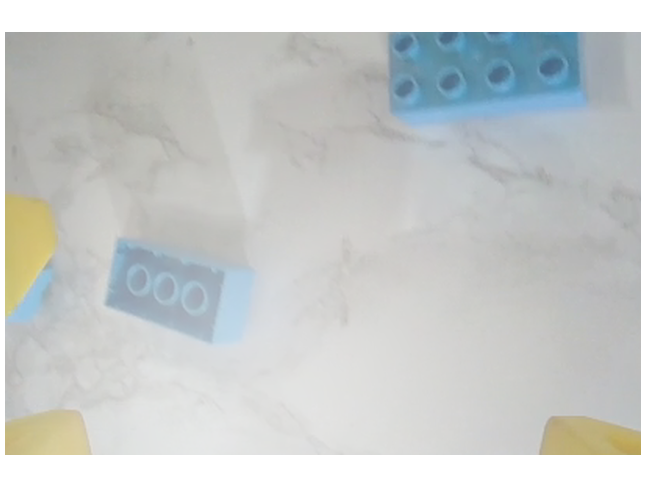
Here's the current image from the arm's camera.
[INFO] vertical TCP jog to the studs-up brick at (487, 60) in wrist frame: Up by 32 millimeters.
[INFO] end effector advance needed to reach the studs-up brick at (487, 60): 135 millimeters.
